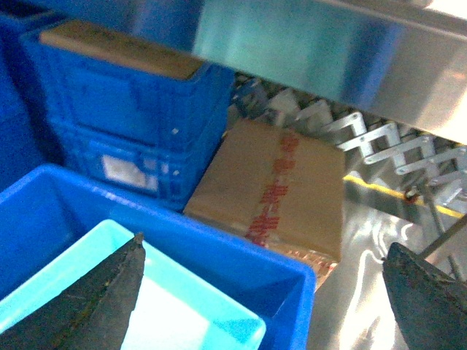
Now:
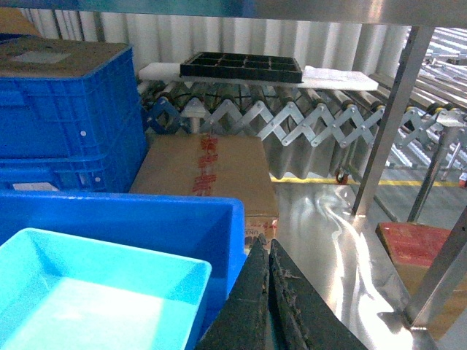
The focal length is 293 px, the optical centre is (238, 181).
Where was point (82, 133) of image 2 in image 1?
[174, 130]
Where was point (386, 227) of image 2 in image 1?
hidden
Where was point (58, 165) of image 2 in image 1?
[144, 152]
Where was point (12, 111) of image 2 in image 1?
[117, 95]
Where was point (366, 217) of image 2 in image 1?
hidden
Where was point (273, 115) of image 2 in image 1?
[367, 130]
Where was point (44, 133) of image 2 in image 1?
[140, 121]
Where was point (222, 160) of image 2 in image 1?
[297, 168]
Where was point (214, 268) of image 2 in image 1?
[264, 310]
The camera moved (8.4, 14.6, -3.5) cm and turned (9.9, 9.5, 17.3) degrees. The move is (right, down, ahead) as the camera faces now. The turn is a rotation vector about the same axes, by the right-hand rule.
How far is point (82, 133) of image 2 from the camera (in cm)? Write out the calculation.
Match in image 1: (174, 130)
Lens distortion: small
Corrected for the turn = (174, 130) rotated by (-9.9, -9.5, -17.3) degrees = (117, 209)
Parallax in y = 209 − 133 = 76 px
Pixels from centre = 209 − 181 = 28 px
Depth = (focal length × move down − pixels from centre × move ahead) ÷ parallax = (293 × 14.6 − 28 × (-3.5)) ÷ 76 = (4277.8 − (-98)) ÷ 76 = 4375.8 ÷ 76 = 57.6 cm
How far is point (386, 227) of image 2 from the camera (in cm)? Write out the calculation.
Match in image 1: hidden, so can't triangulate
Depth by eye ≈ 101.1 cm
